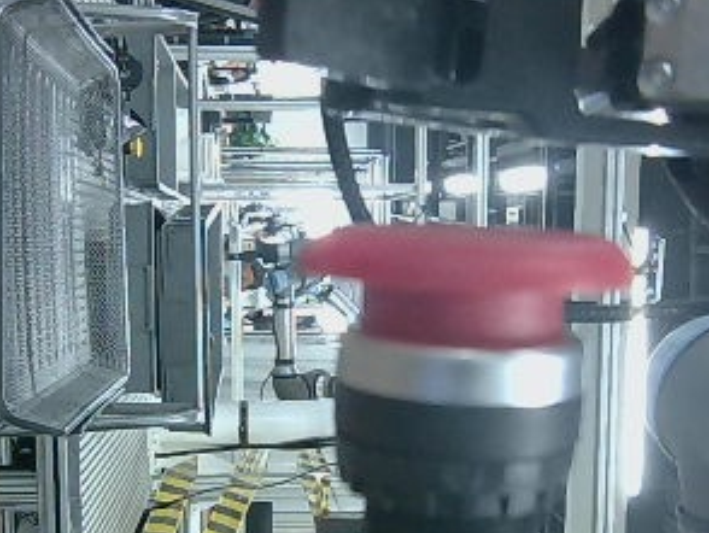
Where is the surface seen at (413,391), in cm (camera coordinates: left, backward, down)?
(-0.7, -12.7, 1.4)

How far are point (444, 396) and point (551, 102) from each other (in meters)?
0.092

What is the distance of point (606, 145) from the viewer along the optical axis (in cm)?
20.7

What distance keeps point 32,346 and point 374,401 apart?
68.0 centimetres

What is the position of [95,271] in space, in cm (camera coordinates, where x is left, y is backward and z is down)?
(22.8, -98.1, 0.5)

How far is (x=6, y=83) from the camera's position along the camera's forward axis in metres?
0.703

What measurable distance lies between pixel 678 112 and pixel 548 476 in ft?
0.269

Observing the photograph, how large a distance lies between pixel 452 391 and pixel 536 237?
0.068ft

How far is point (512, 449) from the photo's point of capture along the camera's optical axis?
0.415 feet

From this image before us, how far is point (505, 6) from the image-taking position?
20.2 cm

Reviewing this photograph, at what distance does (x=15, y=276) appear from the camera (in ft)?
2.384

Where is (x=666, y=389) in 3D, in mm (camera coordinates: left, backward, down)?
(-132, -471, 52)

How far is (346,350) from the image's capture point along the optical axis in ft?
0.445

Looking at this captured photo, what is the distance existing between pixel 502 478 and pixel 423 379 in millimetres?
15

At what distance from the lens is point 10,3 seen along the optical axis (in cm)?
70.3

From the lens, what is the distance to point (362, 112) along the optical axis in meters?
0.199

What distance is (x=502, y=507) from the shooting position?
12.8 centimetres
